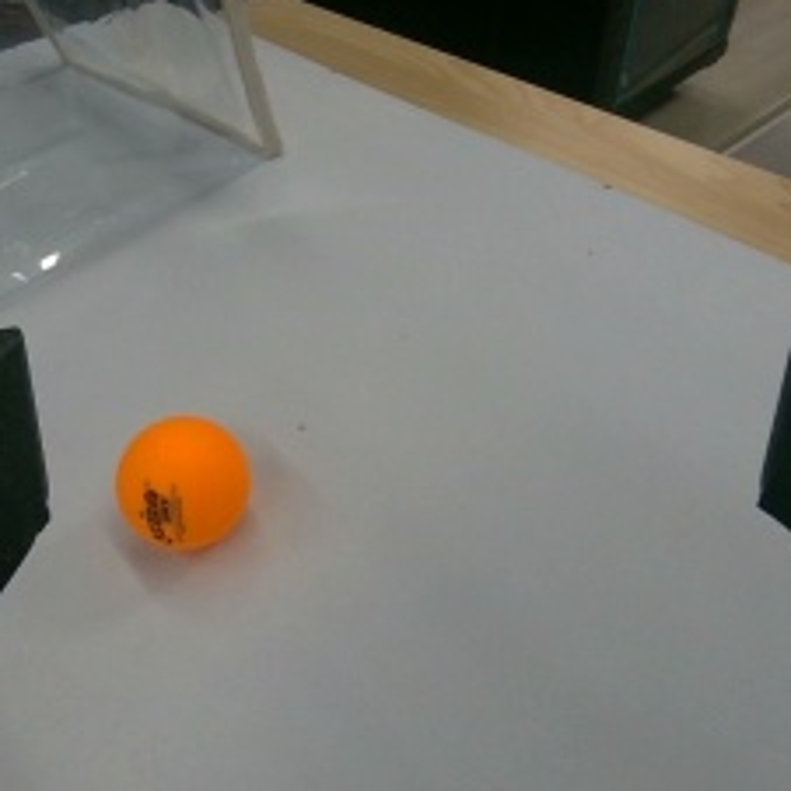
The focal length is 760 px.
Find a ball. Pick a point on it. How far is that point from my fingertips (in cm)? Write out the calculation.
Where the fingertips would meet: at (409, 415), depth: about 11.2 cm
Ball: at (183, 481), depth: about 21.4 cm
Forward = object depth - fingertip depth = 21.4 - 11.2 = 10.2 cm
Right of the fingertips: about -5.5 cm
Down from the fingertips: about 2.5 cm
Straight-line distance = sqrt(forward^2 + right^2 + down^2) = sqrt(10.2^2 + (-5.5)^2 + 2.5^2) = 11.9 cm
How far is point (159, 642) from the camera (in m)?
0.217
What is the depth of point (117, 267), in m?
0.345
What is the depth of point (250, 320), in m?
0.315
